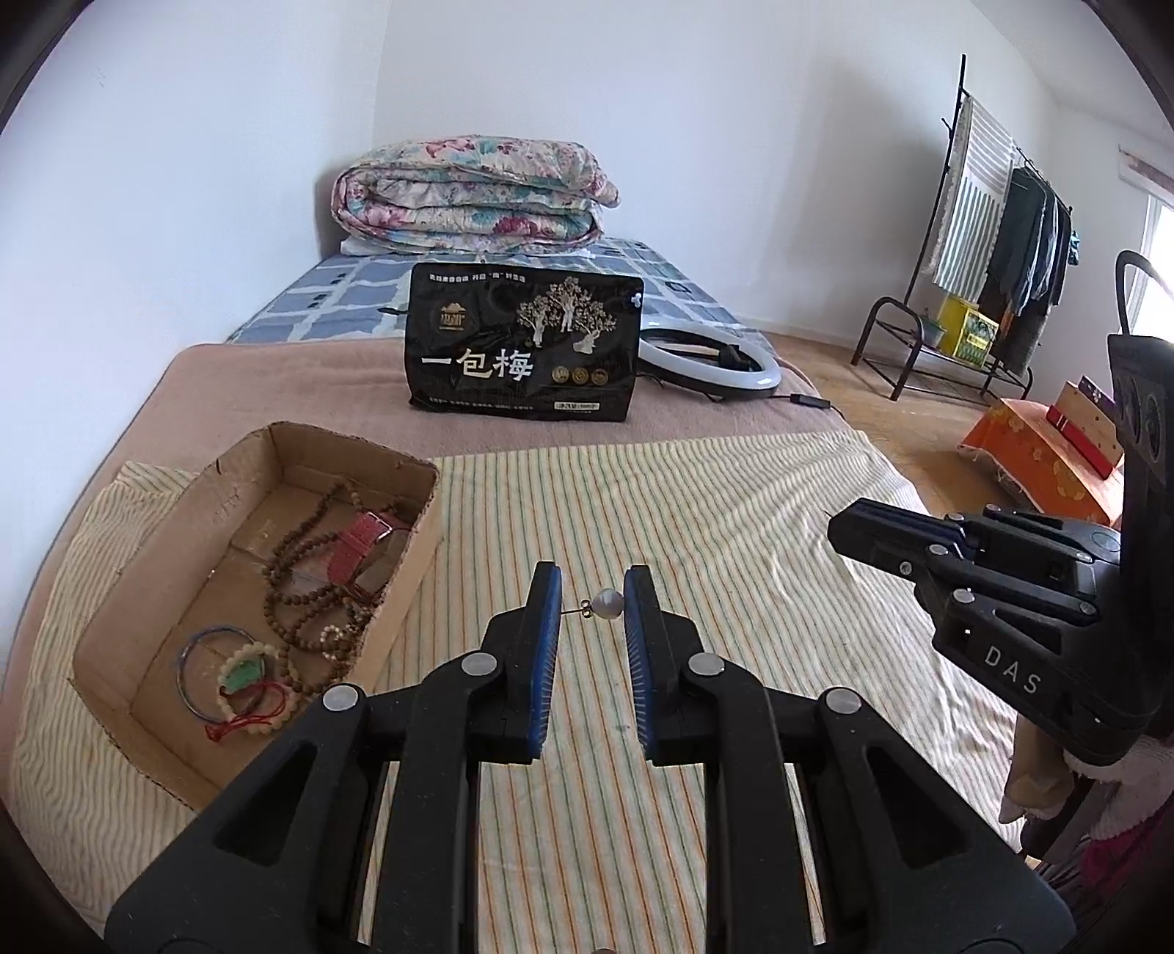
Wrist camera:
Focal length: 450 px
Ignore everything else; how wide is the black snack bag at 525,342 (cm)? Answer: 15.1 cm
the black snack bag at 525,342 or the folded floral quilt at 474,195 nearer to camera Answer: the black snack bag
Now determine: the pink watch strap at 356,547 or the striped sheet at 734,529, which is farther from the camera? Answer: the striped sheet
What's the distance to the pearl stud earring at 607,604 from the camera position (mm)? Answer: 122 mm
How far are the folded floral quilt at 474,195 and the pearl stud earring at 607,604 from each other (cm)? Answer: 114.7 cm
